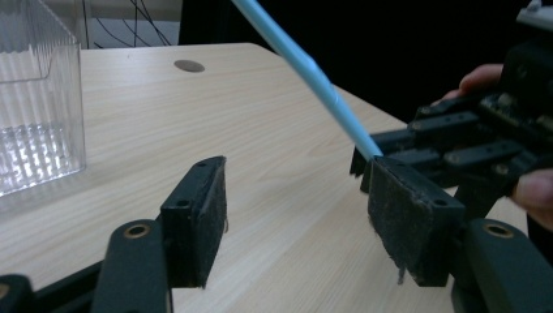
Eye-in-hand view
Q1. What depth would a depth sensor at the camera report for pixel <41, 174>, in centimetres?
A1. 20.6cm

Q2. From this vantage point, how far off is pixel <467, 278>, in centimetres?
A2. 6.3cm

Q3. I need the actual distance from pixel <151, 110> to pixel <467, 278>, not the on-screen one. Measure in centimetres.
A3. 34.2cm

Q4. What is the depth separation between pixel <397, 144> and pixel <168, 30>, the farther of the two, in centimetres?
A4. 153.6cm

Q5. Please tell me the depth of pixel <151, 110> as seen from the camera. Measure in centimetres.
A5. 33.5cm

